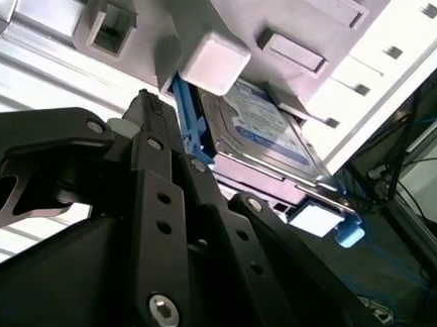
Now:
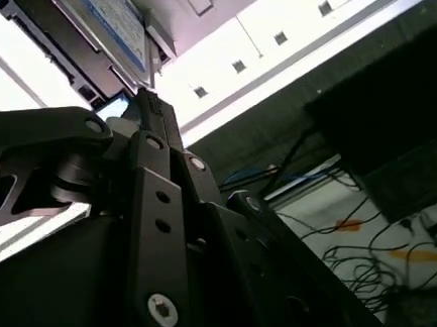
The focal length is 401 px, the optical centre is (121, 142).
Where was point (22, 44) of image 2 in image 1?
hidden
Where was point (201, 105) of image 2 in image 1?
[338, 134]
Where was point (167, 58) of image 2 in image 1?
[302, 120]
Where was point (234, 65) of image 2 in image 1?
[357, 89]
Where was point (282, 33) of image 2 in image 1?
[394, 47]
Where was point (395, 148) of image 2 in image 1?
out of view
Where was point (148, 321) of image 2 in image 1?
on the gripper
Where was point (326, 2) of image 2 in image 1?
[432, 7]
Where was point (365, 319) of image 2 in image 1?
on the gripper
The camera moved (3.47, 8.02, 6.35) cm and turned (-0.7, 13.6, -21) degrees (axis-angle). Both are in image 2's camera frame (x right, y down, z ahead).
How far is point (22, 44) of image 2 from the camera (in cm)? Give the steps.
Same point in image 1: hidden, so can't triangulate
Depth ≈ 33.8 cm
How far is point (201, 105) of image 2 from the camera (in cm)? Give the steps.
Same point in image 1: (338, 134)
Lens distortion: small
With the camera's turn undone = (338, 134) rotated by (0.7, -13.6, 21) degrees = (219, 185)
Shift in y = 185 − 105 = 80 px
Pixels from centre = 185 − 142 = 43 px
Depth = (focal length × move down − pixels from centre × move ahead) ÷ shift = (401 × 8.02 − 43 × 6.35) ÷ 80 = (3216.02 − 273.05) ÷ 80 = 2942.97 ÷ 80 = 36.8 cm
